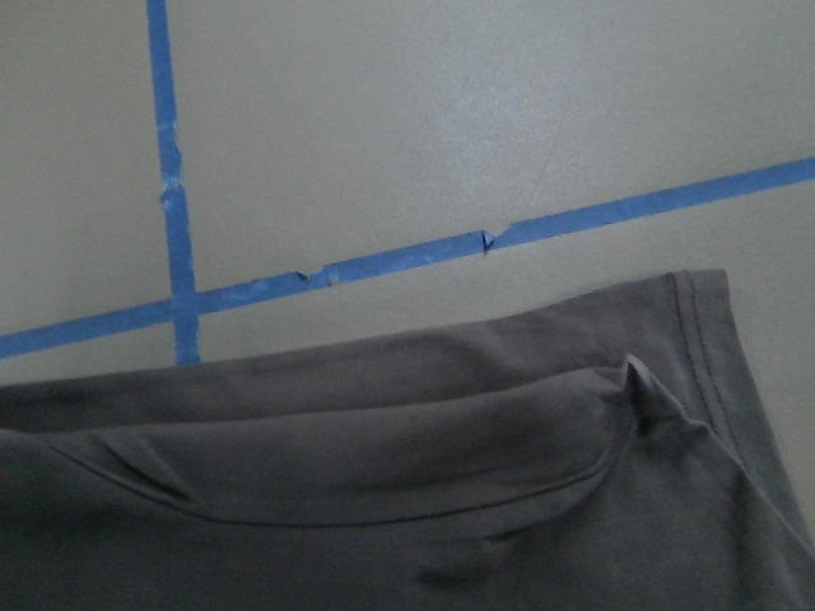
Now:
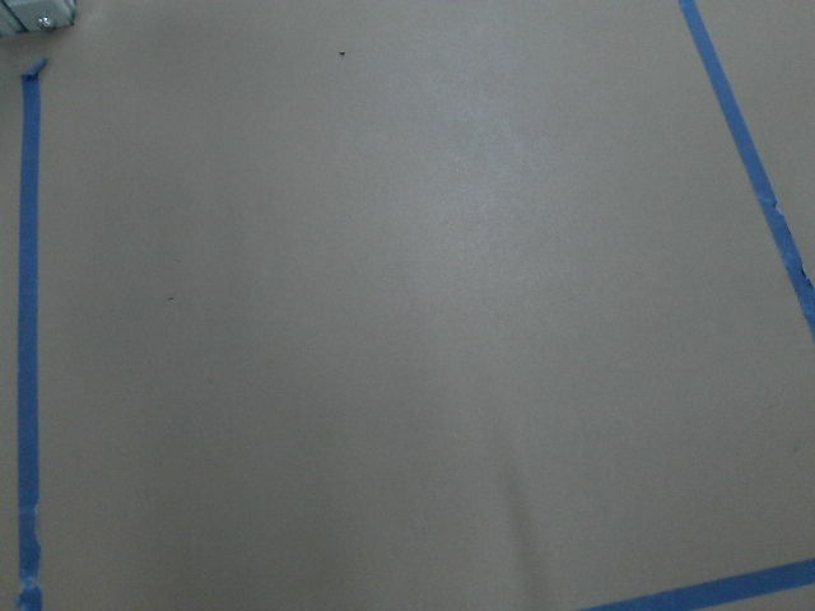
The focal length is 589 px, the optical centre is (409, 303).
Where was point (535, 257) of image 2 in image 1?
out of view
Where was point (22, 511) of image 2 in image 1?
[158, 127]
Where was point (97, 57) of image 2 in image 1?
out of view
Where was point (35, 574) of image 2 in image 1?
[176, 176]
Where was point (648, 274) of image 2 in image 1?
out of view
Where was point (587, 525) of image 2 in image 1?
[739, 108]
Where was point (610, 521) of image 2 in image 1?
[762, 104]
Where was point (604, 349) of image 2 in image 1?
out of view
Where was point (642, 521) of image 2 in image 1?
[795, 102]
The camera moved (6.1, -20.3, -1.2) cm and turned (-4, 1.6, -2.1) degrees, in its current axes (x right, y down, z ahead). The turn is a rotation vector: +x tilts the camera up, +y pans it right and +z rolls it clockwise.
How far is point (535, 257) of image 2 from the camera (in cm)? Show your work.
Same point in image 1: out of view, so can't triangulate
Depth by eye ≈ 31.4 cm
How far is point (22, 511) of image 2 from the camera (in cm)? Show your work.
Same point in image 1: (158, 127)
Lens distortion: small
With the camera's turn undone = (158, 127) rotated by (4, -1.6, 2.1) degrees = (140, 69)
Disparity in y = 69 − 511 = -442 px
Pixels from centre = 69 − 303 = -234 px
Depth = (focal length × move down − pixels from centre × move ahead) / disparity = (589 × (-20.3) − (-234) × (-1.2)) / (-442) = (-11956.7 − 280.8) / (-442) = -12237.5 / (-442) = 27.7 cm
